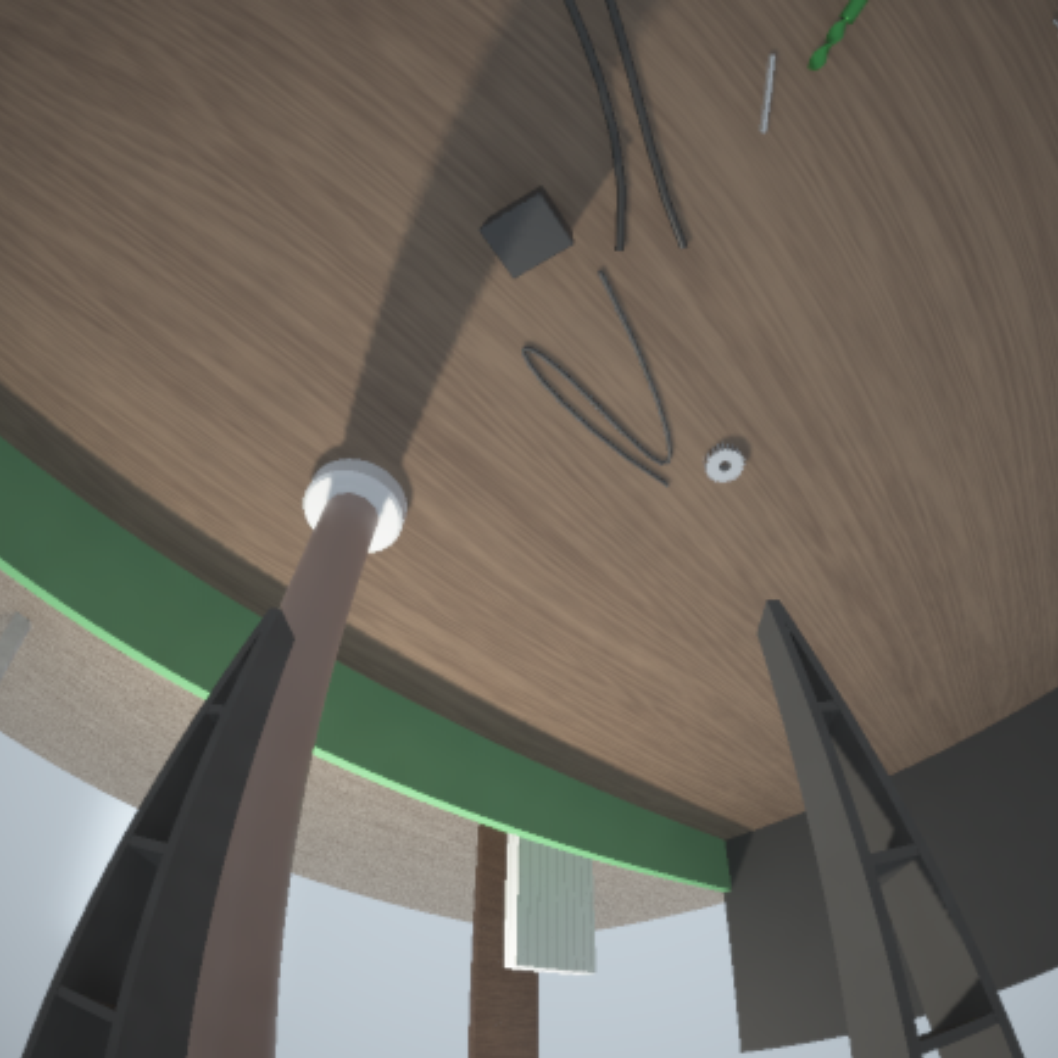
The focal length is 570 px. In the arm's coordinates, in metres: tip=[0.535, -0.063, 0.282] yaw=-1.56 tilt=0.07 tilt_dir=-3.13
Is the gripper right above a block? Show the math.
Block: at (527, 232)
Going straight down, the gripper lands at: (543, 264)
Error right in the image ≈ -0.008 m
Error up in the image ≈ 0.032 m
Image right, in the arm's axes = (cos(yaw), sin(yaw)) = (cos(-1.56), sin(-1.56)) = (0.011, -1.000)
Image up, in the arm's axes = (-sin(yaw), cos(yaw)) = (1.000, 0.011)
Move = error right · image right + error up · image up = -0.008 · (0.011, -1.000) + 0.032 · (1.000, 0.011) = (0.032, 0.008) m
New position = tip + move = (0.535, -0.063) + (0.032, 0.008) = (0.567, -0.055) m
Length of the move = √(0.032² + 0.008²) = 0.033 m
Lined up (within 0.02 m)? 0.033 ≥ 0.02, so no
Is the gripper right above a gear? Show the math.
Gear: at (717, 459)
Going straight down, the gripper lands at: (543, 264)
Error right in the image ≈ 0.133 m
Error up in the image ≈ -0.151 m
Image right, in the arm's axes = (cos(yaw), sin(yaw)) = (cos(-1.56), sin(-1.56)) = (0.011, -1.000)
Image up, in the arm's axes = (-sin(yaw), cos(yaw)) = (1.000, 0.011)
Move = error right · image right + error up · image up = 0.133 · (0.011, -1.000) + (-0.151) · (1.000, 0.011) = (-0.150, -0.135) m
New position = tip + move = (0.535, -0.063) + (-0.150, -0.135) = (0.385, -0.198) m
Length of the move = √((-0.150)² + (-0.135)²) = 0.202 m
Lined up (within 0.02 m)? 0.202 ≥ 0.02, so no
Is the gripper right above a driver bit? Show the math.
Driver bit: at (766, 93)
Going straight down, the gripper lands at: (543, 264)
Error right in the image ≈ 0.138 m
Error up in the image ≈ 0.128 m
Image right, in the arm's axes = (cos(yaw), sin(yaw)) = (cos(-1.56), sin(-1.56)) = (0.011, -1.000)
Image up, in the arm's axes = (-sin(yaw), cos(yaw)) = (1.000, 0.011)
Move = error right · image right + error up · image up = 0.138 · (0.011, -1.000) + 0.128 · (1.000, 0.011) = (0.130, -0.137) m
New position = tip + move = (0.535, -0.063) + (0.130, -0.137) = (0.665, -0.200) m
Length of the move = √(0.130² + (-0.137)²) = 0.189 m
Lined up (within 0.02 m)? 0.189 ≥ 0.02, so no
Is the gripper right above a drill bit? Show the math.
Drill bit: at (837, 32)
Going straight down, the gripper lands at: (543, 264)
Error right in the image ≈ 0.182 m
Error up in the image ≈ 0.182 m
Image right, in the arm's axes = (cos(yaw), sin(yaw)) = (cos(-1.56), sin(-1.56)) = (0.011, -1.000)
Image up, in the arm's axes = (-sin(yaw), cos(yaw)) = (1.000, 0.011)
Move = error right · image right + error up · image up = 0.182 · (0.011, -1.000) + 0.182 · (1.000, 0.011) = (0.184, -0.180) m
New position = tip + move = (0.535, -0.063) + (0.184, -0.180) = (0.719, -0.243) m
Length of the move = √(0.184² + (-0.180)²) = 0.257 m
Lined up (within 0.02 m)? 0.257 ≥ 0.02, so no
